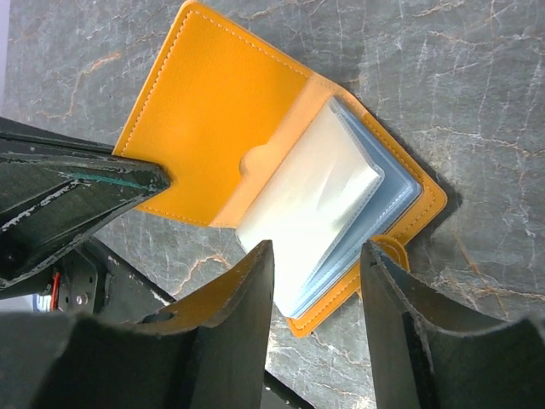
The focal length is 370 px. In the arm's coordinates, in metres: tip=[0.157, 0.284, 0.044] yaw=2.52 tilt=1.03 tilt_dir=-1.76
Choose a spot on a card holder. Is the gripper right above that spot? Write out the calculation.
Card holder: pixel (209, 129)
Where the gripper would land: (335, 244)
Offset right in the image ≈ -0.051 m
Offset up in the image ≈ 0.052 m
Image right, in the arm's axes = (cos(yaw), sin(yaw)) = (cos(2.52), sin(2.52)) = (-0.813, 0.582)
Image up, in the arm's axes = (-sin(yaw), cos(yaw)) = (-0.582, -0.813)
Move = offset right · image right + offset up · image up = -0.051 · (-0.813, 0.582) + 0.052 · (-0.582, -0.813) = (0.011, -0.072) m
Goal = tip + move = (0.157, 0.284) + (0.011, -0.072) = (0.168, 0.212) m
Distance to move = √(0.011² + (-0.072)²) = 0.073 m
Lined up (within 0.02 m)? 0.073 ≥ 0.02, so no
